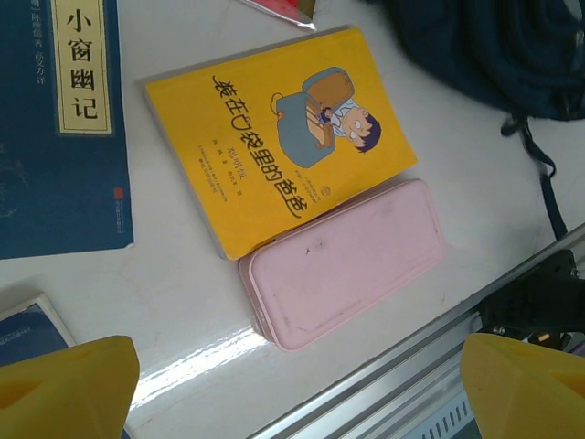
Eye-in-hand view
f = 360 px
- How far should the jaws open to grab the pink case located at (x=344, y=264)? Round it.
- 4 in
